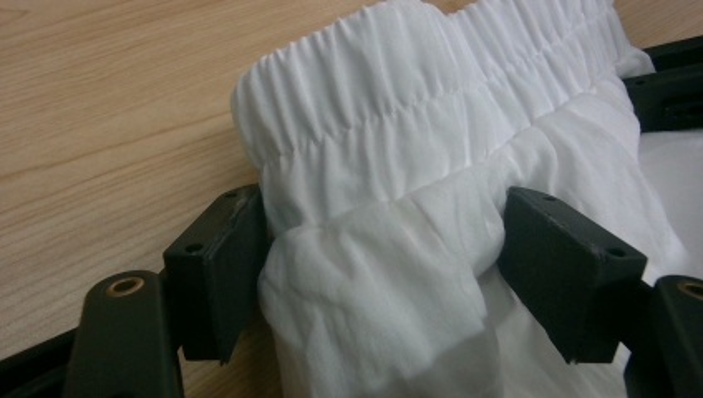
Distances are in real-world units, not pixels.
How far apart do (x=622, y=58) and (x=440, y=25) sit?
0.098 m

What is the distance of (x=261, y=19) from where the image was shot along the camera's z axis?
0.145 m

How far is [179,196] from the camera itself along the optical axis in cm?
10.8

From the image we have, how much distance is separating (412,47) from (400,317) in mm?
61

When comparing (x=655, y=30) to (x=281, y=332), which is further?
(x=655, y=30)

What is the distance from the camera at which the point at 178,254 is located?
0.063 metres

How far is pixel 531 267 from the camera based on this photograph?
0.081 m

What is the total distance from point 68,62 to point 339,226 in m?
0.113

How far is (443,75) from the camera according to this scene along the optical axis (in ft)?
0.286

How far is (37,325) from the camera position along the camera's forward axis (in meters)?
0.086

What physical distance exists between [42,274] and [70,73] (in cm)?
6.7

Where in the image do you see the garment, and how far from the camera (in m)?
(398,249), 0.073 m

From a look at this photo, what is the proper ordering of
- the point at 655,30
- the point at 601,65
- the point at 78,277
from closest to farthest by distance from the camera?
1. the point at 78,277
2. the point at 601,65
3. the point at 655,30

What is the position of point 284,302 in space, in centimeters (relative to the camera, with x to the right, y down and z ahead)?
(-1.4, 2.2, 7.6)

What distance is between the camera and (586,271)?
0.217ft

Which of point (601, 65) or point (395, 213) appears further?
point (601, 65)

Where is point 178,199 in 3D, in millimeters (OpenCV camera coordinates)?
(-52, 0, 107)

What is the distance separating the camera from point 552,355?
0.287ft
